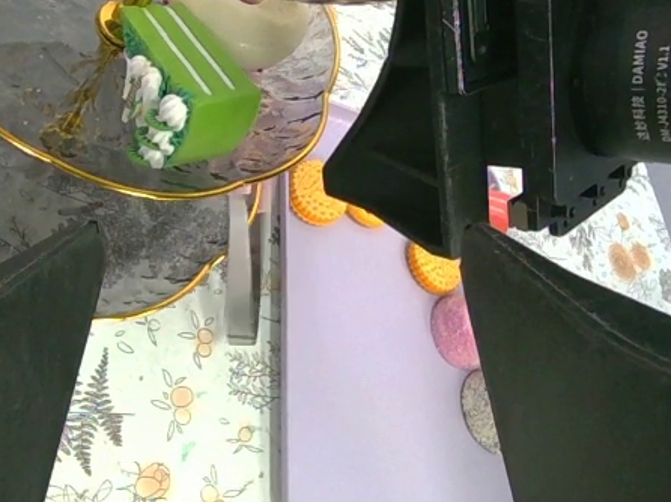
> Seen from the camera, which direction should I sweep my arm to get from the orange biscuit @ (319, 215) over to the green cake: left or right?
left
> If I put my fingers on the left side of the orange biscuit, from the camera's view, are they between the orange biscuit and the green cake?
yes
